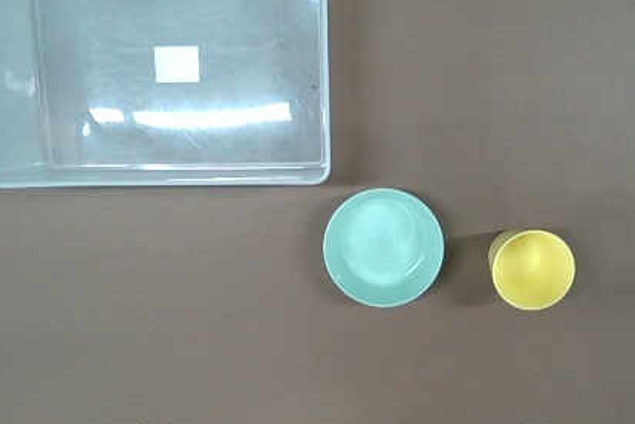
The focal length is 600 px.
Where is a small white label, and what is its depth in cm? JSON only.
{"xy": [175, 61], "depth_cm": 60.5}
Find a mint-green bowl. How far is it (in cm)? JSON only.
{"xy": [383, 241], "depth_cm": 63.3}
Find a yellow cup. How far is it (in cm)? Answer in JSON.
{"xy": [531, 264], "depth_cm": 61.5}
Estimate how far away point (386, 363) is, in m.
0.655
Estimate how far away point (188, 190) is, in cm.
62.6
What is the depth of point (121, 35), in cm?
60.1
